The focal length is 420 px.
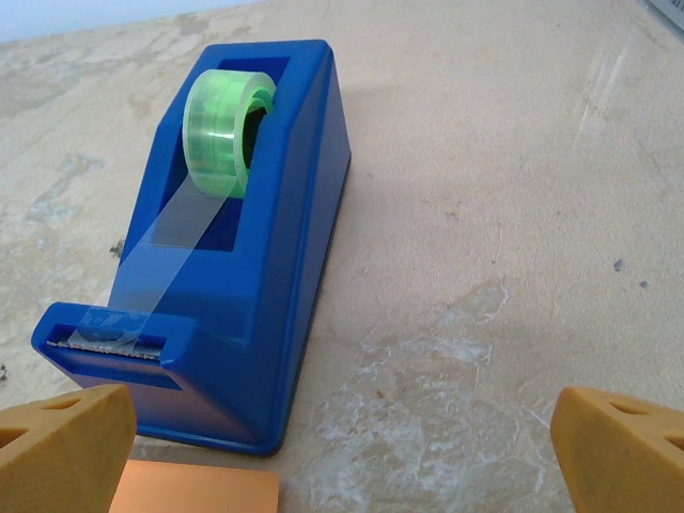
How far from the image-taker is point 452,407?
145 mm

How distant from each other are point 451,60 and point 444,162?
99 millimetres

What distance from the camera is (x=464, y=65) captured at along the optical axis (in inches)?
10.52

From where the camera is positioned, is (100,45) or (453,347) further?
(100,45)

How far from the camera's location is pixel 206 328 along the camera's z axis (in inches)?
4.08

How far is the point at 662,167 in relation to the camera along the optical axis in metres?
0.197

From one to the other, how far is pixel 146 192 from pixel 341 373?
9.4cm

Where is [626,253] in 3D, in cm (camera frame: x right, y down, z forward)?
(11.8, 0.0, 17.2)

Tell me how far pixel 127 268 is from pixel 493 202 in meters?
0.156

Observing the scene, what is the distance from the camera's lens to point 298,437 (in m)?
0.146

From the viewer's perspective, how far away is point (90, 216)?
228 millimetres

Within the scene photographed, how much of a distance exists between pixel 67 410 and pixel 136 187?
18.3 cm

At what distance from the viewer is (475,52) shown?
0.902 feet

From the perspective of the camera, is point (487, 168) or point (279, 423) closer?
point (279, 423)

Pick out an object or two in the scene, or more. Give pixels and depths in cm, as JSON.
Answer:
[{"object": "glossy blue wedge-shaped dispenser", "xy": [230, 246], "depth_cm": 13.2}, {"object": "translucent green tape roll", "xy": [227, 112], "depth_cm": 13.3}]

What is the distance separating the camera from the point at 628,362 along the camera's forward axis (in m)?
0.146

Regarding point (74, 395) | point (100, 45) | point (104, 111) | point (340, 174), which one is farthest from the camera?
point (100, 45)

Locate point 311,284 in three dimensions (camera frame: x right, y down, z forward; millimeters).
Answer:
(-11, 12, 164)
